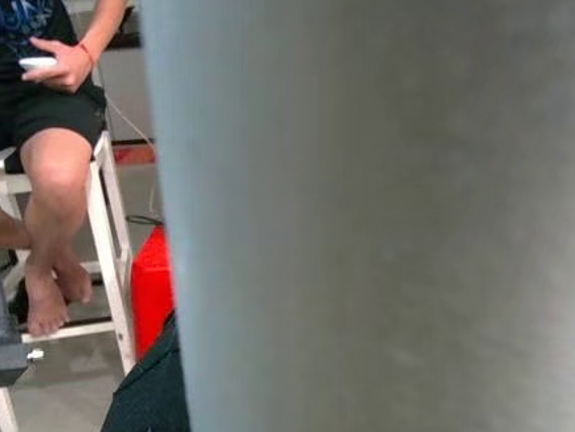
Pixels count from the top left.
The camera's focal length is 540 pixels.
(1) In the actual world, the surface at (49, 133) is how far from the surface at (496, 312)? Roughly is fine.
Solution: 111 centimeters.
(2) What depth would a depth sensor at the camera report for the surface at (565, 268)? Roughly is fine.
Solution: 5 centimeters.
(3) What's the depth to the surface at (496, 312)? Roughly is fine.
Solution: 5 centimeters.
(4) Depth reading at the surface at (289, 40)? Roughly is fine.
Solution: 5 centimeters.
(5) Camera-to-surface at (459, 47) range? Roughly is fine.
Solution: 5 centimeters.
